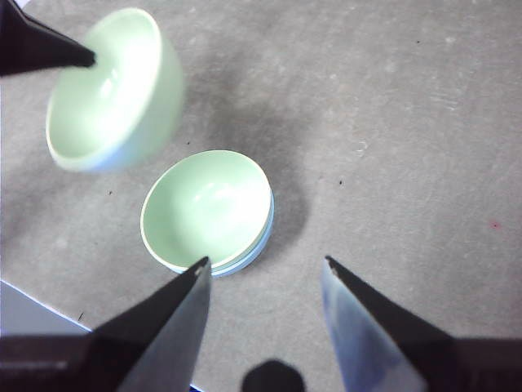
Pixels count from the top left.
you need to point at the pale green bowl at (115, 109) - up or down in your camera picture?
up

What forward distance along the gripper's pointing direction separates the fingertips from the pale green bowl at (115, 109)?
24.5 cm

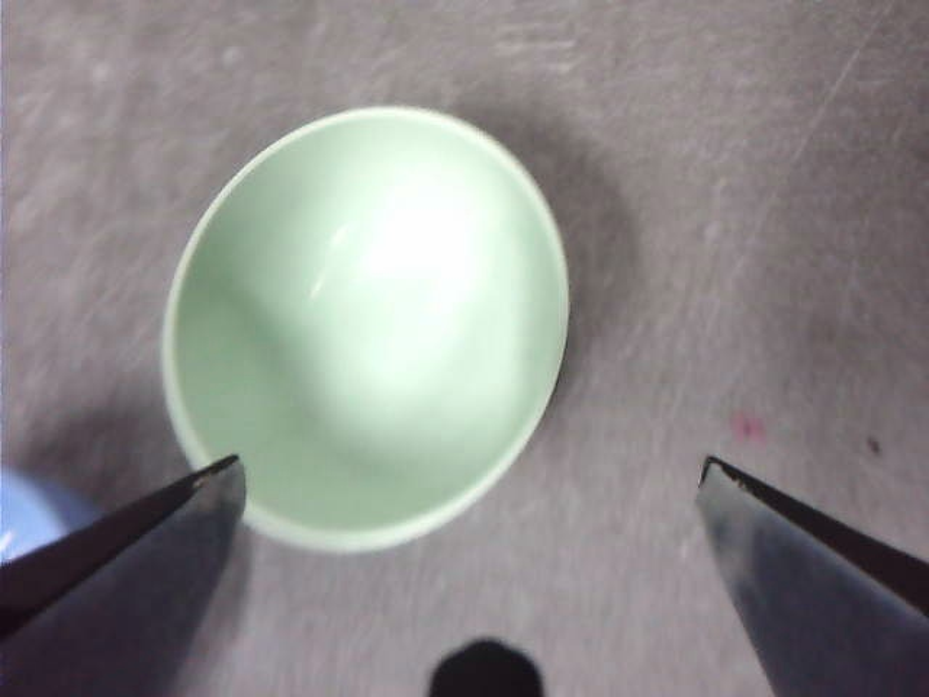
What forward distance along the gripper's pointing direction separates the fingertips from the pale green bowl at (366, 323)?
13.4 cm

